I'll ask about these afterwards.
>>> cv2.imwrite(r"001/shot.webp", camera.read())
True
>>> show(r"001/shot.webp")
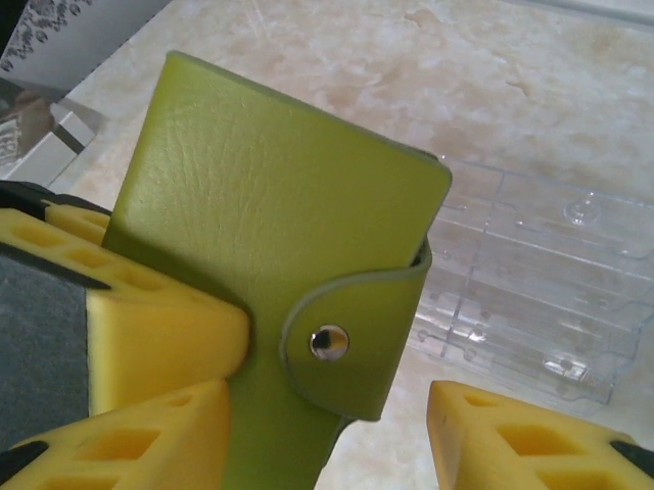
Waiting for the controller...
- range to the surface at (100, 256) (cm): 9
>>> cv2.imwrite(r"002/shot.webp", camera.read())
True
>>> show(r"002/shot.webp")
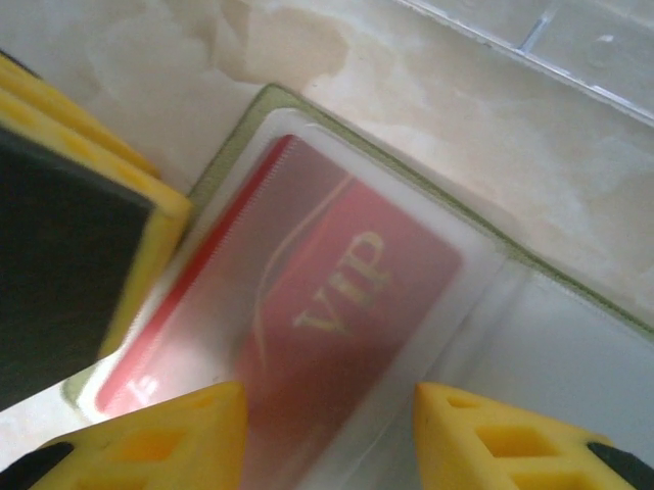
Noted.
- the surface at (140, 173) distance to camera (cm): 8
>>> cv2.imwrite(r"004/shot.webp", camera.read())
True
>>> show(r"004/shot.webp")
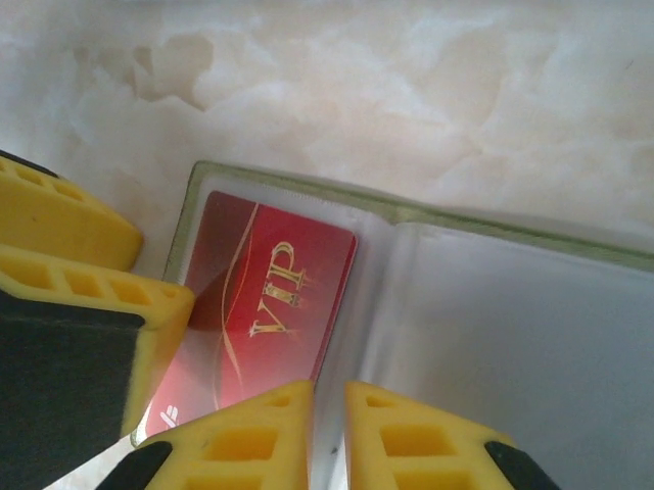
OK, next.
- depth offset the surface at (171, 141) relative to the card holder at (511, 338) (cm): 5
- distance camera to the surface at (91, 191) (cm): 16
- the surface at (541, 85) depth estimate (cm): 10
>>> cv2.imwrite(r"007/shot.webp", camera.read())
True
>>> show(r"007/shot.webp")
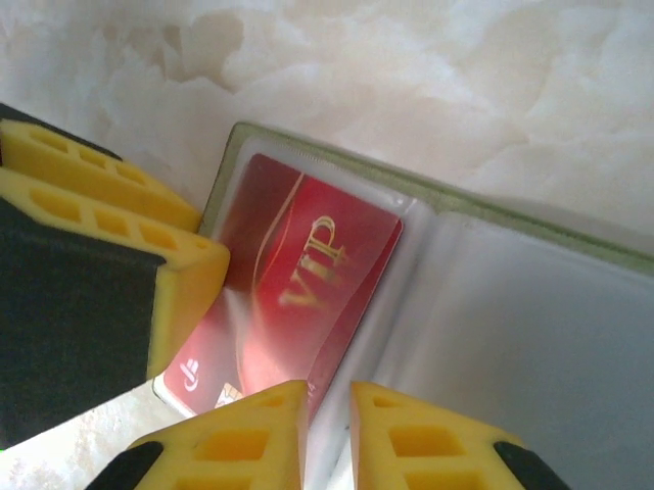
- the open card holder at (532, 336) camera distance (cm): 10
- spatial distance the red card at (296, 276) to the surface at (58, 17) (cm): 17
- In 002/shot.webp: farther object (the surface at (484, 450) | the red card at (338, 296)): red card at (338, 296)
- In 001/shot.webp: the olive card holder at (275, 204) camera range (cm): 10
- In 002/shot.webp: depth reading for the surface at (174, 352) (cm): 11
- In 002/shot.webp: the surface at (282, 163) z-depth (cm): 11
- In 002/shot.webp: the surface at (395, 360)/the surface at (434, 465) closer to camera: surface at (434, 465)
